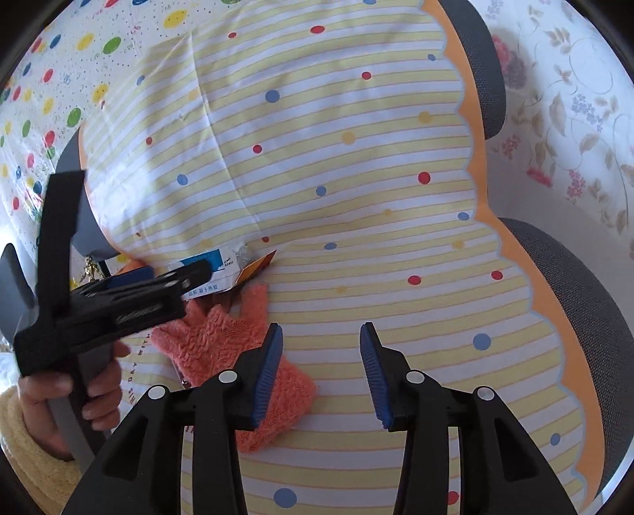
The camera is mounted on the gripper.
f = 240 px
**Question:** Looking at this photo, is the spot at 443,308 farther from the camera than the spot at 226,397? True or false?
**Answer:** true

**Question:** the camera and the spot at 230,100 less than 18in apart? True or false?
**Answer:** true

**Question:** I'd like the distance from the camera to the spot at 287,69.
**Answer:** approximately 7.4in

